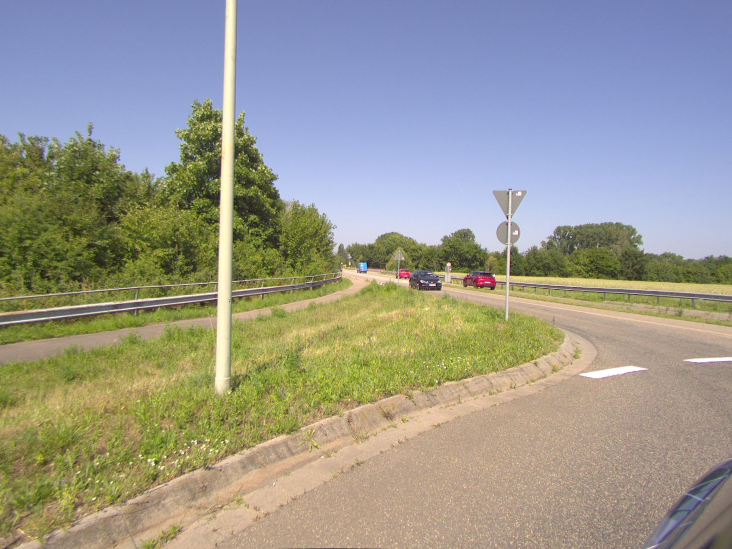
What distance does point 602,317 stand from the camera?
16.4 m

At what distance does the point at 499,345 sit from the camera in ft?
26.9

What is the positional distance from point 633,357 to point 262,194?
84.6 ft

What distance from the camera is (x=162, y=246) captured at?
1836 cm

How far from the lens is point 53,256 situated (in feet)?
45.2

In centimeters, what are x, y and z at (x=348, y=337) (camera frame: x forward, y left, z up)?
(934, 37, -124)

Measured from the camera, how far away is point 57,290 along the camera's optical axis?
44.1ft

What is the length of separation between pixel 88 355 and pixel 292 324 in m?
5.90

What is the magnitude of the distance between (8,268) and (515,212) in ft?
47.7

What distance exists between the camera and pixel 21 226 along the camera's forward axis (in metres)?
13.1

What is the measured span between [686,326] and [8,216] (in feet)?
66.9

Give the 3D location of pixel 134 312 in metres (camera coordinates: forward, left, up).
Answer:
(13.69, 7.22, -1.15)

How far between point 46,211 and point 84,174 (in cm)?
399

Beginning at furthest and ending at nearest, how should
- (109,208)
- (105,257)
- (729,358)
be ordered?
(109,208) > (105,257) > (729,358)

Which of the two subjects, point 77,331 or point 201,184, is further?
point 201,184

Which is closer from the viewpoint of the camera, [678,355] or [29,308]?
[678,355]

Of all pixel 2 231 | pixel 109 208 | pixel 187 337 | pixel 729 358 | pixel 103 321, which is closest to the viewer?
pixel 729 358

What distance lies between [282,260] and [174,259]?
971 centimetres

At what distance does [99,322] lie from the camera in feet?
39.5

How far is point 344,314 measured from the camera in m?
16.3

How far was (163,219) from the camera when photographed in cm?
2068

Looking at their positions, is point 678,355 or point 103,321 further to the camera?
point 103,321

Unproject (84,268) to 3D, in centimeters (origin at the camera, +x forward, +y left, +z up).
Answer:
(1510, 976, 21)
